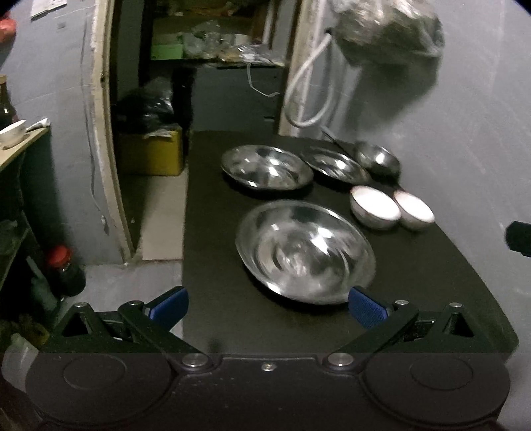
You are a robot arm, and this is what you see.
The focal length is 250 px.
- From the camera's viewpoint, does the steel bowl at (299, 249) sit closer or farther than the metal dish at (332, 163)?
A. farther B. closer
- B
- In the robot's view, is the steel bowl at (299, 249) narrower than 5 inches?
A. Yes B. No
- B
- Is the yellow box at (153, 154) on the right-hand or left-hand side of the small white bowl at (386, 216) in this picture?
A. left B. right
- A
